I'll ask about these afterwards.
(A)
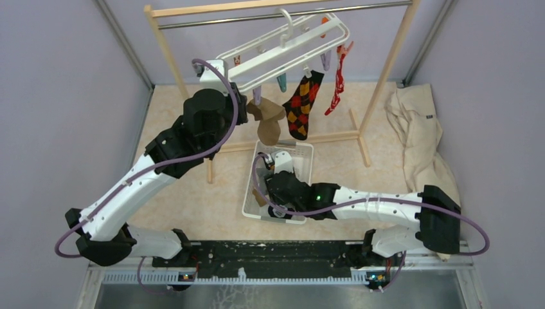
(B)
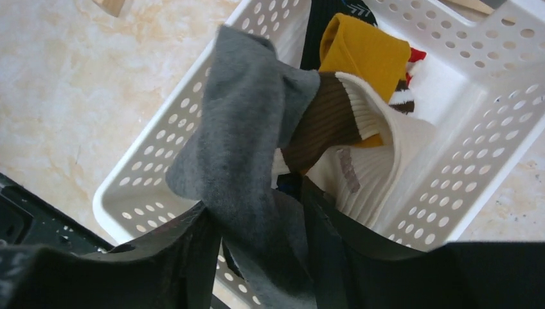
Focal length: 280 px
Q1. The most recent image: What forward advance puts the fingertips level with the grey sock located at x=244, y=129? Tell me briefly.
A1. About 1.3 cm.

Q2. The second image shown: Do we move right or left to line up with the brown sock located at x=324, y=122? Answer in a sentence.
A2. The answer is right.

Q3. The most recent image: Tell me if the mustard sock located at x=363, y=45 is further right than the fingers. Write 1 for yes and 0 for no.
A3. 1

